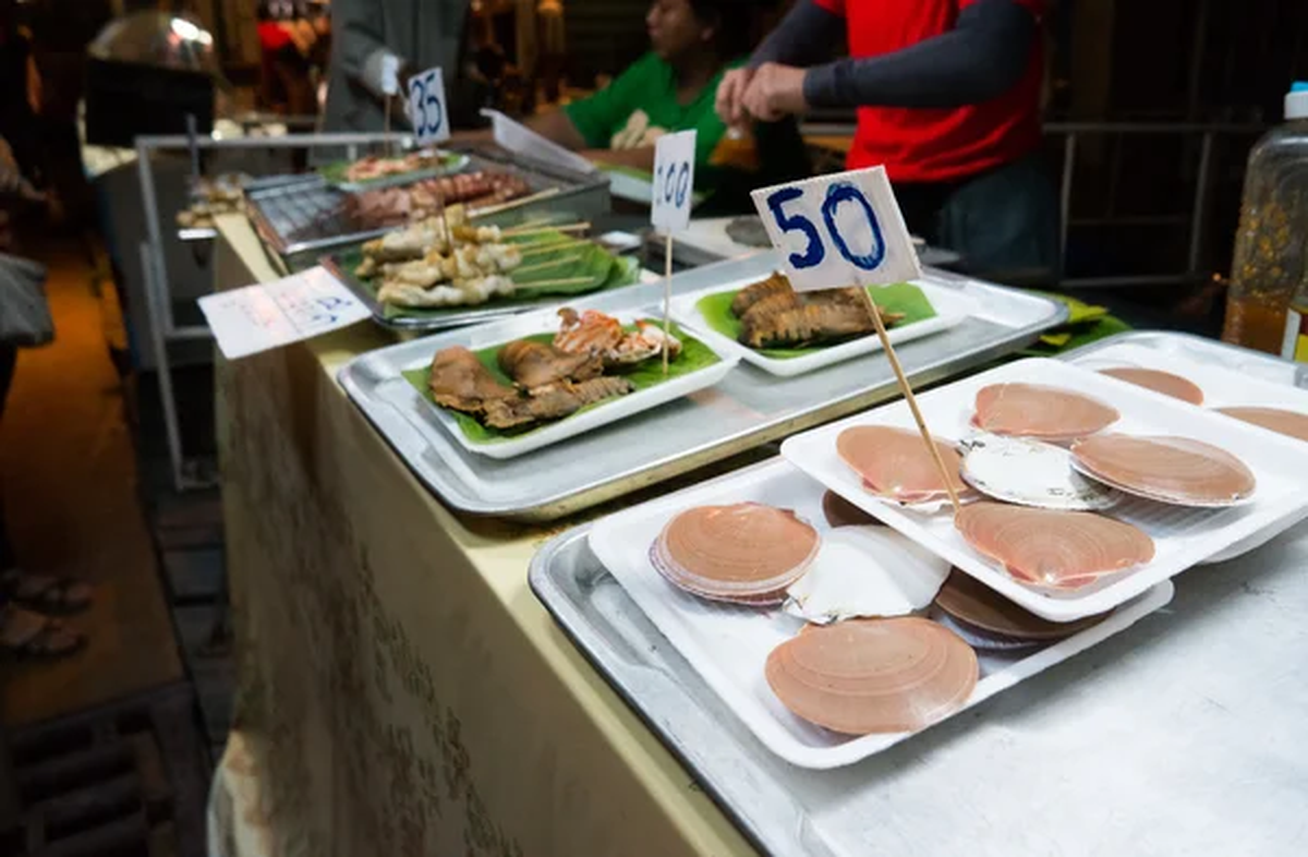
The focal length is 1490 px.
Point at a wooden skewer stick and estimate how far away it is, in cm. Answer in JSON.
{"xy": [912, 400], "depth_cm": 68.0}
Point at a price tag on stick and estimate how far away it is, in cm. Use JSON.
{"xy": [849, 254], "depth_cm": 66.5}
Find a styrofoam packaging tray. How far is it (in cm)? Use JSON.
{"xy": [761, 631], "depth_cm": 62.6}
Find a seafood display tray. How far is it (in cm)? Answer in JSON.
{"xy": [674, 421], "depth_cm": 84.7}
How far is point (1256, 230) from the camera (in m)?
0.890
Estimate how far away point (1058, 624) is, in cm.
59.6
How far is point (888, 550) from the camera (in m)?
0.652
